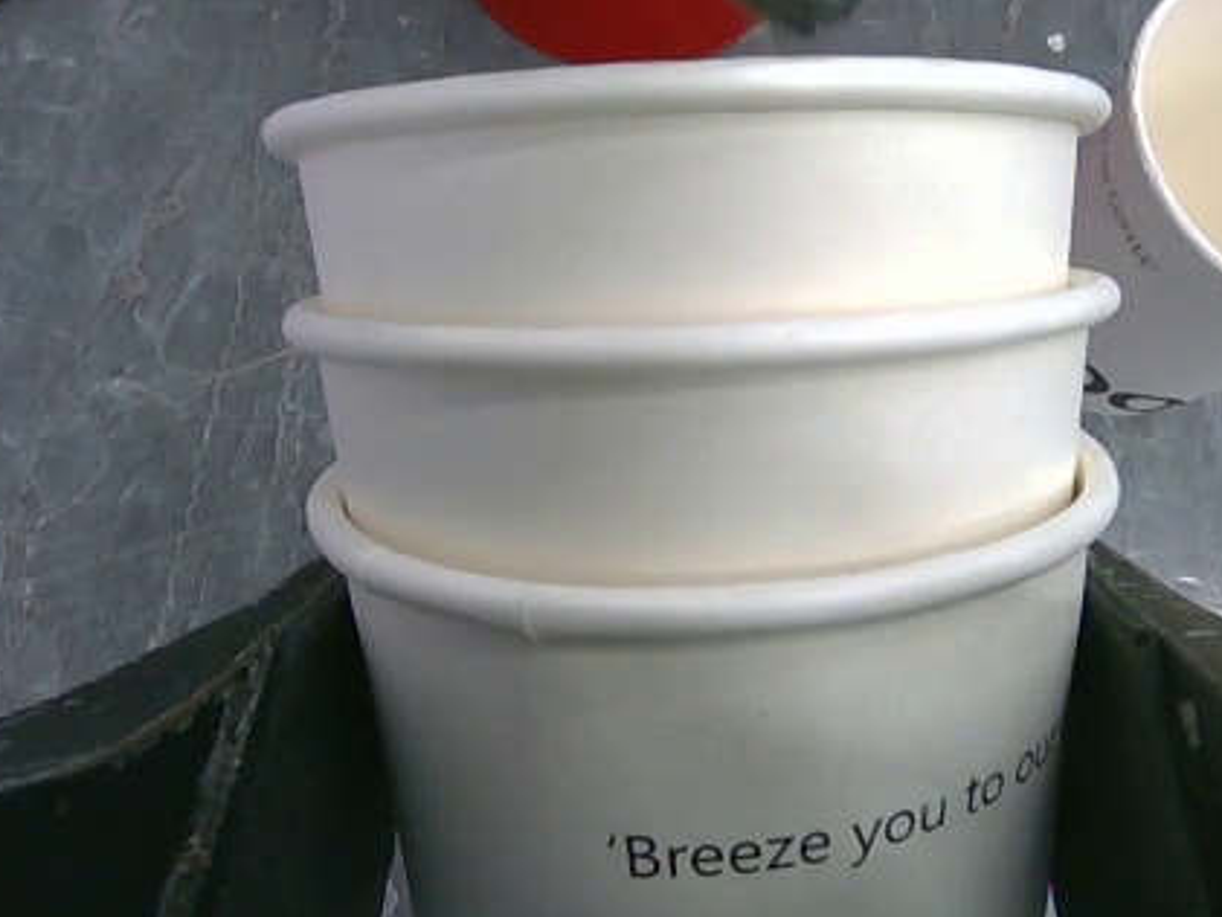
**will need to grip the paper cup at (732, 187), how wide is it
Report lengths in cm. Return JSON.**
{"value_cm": 1.7}

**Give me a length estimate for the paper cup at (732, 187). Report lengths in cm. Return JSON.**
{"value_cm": 6.2}

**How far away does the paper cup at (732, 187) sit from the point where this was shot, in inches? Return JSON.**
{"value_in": 3.0}

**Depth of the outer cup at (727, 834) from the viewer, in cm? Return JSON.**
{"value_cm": 8.6}

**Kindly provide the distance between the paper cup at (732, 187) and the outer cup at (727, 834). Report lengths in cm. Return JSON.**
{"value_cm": 4.8}

